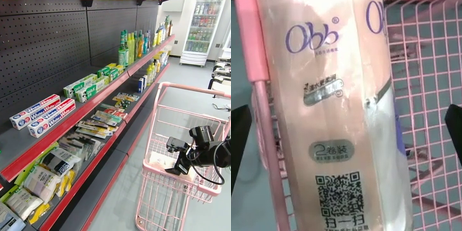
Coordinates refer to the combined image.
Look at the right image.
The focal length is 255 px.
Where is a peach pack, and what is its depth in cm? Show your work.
Position in the image: (336, 138)
Edges: (278, 127), (394, 108)
Size in the image = √((394 − 278)² + (127 − 108)²) = 118 px
Real size ≈ 7.4 cm
Depth = focal length × real size ÷ size in the image = 255 × 7.4 ÷ 118 = 16.0 cm
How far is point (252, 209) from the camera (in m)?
0.894
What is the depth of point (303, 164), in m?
0.155
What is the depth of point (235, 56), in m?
0.824
